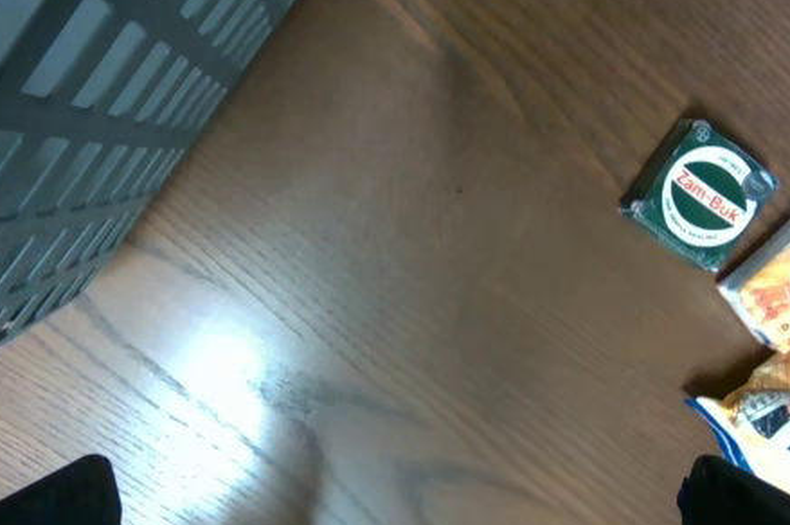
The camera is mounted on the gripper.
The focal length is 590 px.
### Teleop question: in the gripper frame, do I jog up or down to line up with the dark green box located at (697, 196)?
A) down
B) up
A

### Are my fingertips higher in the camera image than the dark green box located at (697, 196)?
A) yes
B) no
B

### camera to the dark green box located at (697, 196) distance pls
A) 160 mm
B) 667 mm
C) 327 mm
C

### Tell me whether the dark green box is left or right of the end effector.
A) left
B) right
B

